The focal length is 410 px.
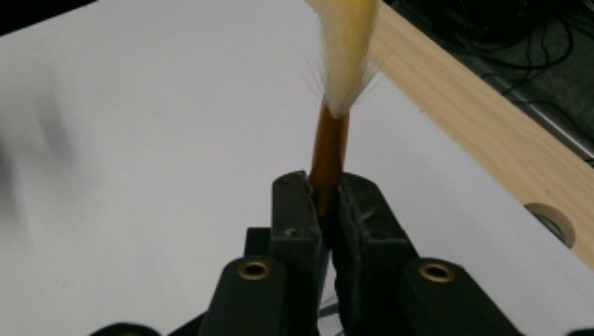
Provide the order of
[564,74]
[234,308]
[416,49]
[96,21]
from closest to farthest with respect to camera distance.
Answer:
[234,308] → [416,49] → [96,21] → [564,74]

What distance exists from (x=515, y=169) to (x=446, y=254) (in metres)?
0.132

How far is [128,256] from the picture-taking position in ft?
1.131

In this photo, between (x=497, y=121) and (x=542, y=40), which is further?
(x=542, y=40)

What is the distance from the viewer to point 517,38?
1481 mm

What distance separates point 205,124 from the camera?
1.389 ft

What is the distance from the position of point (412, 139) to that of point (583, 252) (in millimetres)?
170

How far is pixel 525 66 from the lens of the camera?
1.425m

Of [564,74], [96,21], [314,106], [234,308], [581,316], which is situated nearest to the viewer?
[234,308]

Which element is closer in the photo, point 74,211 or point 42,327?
point 42,327

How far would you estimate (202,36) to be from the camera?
506 mm

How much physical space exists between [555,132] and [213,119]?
3.965ft

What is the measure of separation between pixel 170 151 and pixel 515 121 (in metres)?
0.357

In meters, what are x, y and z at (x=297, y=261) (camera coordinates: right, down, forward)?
(0.000, 0.018, 0.077)

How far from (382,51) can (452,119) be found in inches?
4.97

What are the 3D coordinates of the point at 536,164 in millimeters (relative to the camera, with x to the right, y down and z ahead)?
(230, -4, 402)

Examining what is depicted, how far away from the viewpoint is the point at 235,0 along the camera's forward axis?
0.543 meters

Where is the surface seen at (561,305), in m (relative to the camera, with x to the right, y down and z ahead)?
(0.194, 0.101, 0.306)

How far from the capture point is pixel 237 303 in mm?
62

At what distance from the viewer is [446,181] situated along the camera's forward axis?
0.369 m

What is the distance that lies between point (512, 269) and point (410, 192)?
0.098 meters

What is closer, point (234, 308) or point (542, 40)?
point (234, 308)

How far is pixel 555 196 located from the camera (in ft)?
1.251
